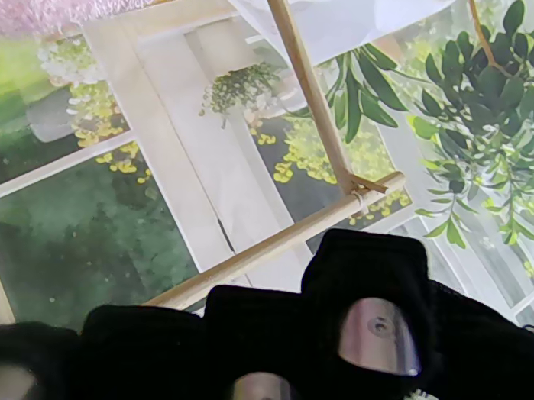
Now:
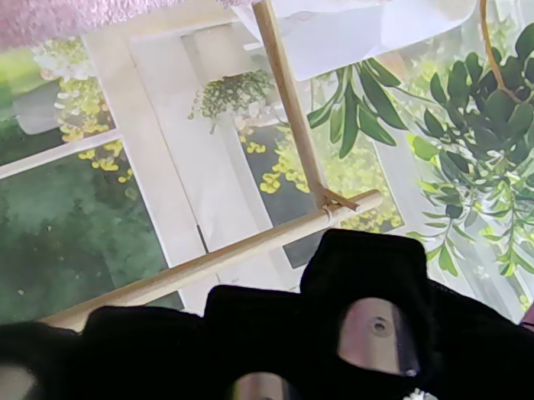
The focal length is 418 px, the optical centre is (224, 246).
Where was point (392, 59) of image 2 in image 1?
[387, 43]
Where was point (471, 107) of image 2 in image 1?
[465, 84]
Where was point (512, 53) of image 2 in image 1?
[501, 30]
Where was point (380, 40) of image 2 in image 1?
[375, 25]
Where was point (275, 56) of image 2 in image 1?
[292, 44]
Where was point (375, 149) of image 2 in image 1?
[378, 131]
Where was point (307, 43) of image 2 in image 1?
[306, 32]
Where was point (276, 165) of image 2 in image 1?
[287, 154]
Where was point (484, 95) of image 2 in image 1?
[476, 72]
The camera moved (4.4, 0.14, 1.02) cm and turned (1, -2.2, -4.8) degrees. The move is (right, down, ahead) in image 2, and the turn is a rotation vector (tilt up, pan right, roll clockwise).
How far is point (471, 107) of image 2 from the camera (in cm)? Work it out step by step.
Match in image 1: (465, 84)
Lens distortion: small
Without the rotation = (465, 84) rotated by (-1, 2.2, 4.8) degrees = (498, 110)
Parallax in x = 498 - 471 = 27 px
Pixels from centre = 498 - 224 = 274 px
Depth = (focal length * move right - pixels from centre * move ahead) / parallax = (418 * 4.4 - 274 * 1.02) / 27 = (1839.2 - 279.48) / 27 = 1559.72 / 27 = 57.8 cm
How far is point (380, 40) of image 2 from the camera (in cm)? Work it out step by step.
Match in image 1: (375, 25)
Lens distortion: small
Without the rotation = (375, 25) rotated by (-1, 2.2, 4.8) degrees = (410, 45)
Parallax in x = 410 - 380 = 30 px
Pixels from centre = 410 - 224 = 186 px
Depth = (focal length * move right - pixels from centre * move ahead) / parallax = (418 * 4.4 - 186 * 1.02) / 30 = (1839.2 - 189.72) / 30 = 1649.48 / 30 = 55.0 cm
